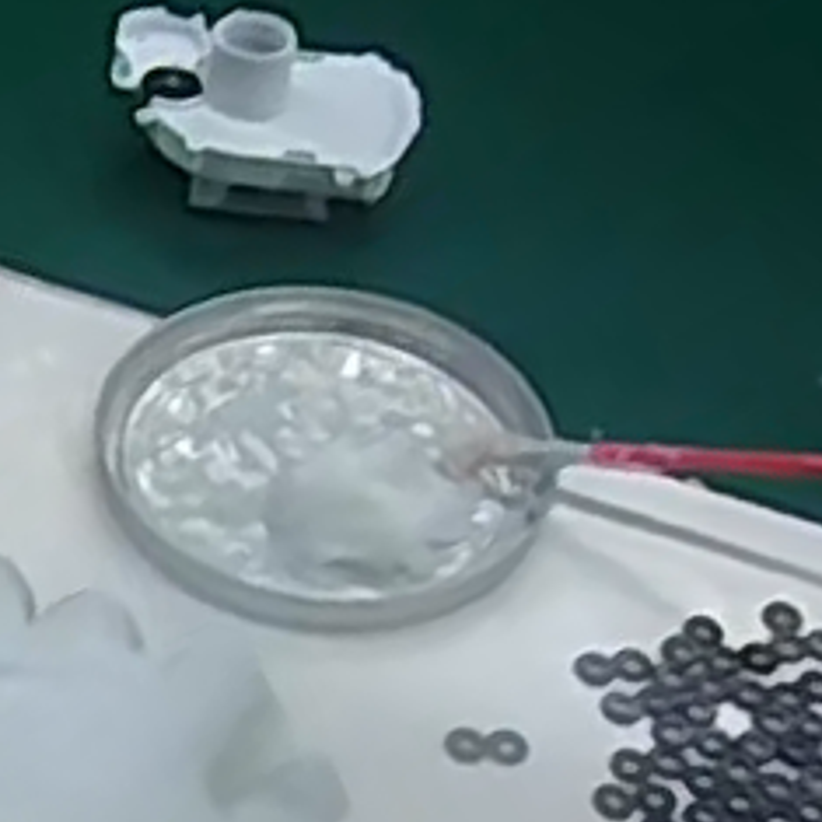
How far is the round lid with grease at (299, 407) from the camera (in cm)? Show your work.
Endpoints: (93, 436), (548, 436)
Real size ≈ 13.3 cm
Size in pixels = 548 − 93 = 455 px
Focal length ≈ 1970 px
Distance = focal length × real size / size in pixels = 1970 × 13.3 / 455 = 57.6 cm
